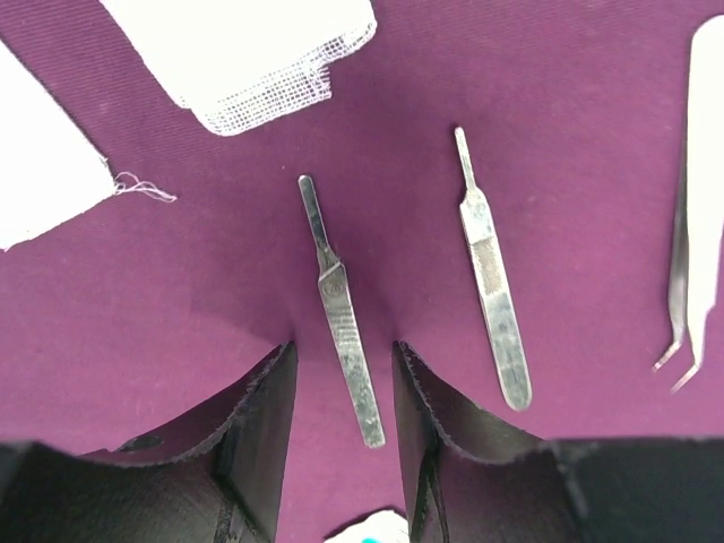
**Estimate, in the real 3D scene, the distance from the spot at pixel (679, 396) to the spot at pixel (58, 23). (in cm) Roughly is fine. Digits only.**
23

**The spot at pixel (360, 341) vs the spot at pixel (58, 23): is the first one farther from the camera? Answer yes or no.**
Yes.

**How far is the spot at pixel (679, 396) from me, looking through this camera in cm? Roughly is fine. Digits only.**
17

